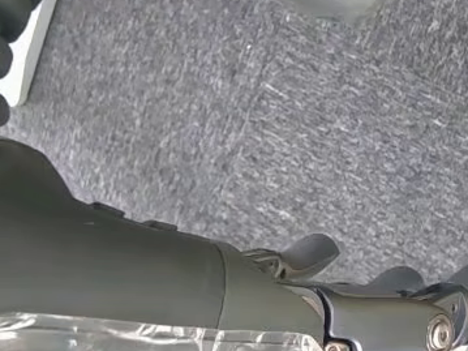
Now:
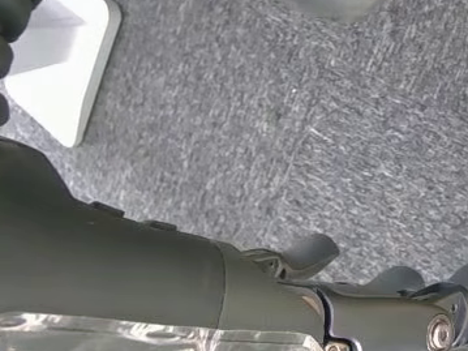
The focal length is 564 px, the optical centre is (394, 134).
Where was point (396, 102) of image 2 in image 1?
[352, 57]
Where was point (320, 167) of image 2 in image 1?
[276, 123]
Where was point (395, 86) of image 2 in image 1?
[351, 42]
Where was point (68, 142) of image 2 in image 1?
[12, 102]
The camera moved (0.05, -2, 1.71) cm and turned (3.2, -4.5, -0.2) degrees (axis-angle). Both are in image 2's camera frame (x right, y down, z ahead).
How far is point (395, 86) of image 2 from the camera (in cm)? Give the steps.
Match in image 1: (351, 42)
Lens distortion: small
Without the rotation = (351, 42) rotated by (-3.2, 4.5, 0.2) degrees = (396, 74)
Disparity in y = 74 − 86 = -12 px
Pixels from centre = 74 − 134 = -60 px
Depth = (focal length × move down − pixels from centre × move ahead) / disparity = (564 × (-2) − (-60) × 1.71) / (-12) = (-1128 − (-102.6)) / (-12) = -1025.4 / (-12) = 85.5 cm
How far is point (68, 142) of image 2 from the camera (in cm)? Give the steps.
Match in image 1: (12, 102)
Lens distortion: too large to triangulate
Depth by eye ≈ 115.5 cm
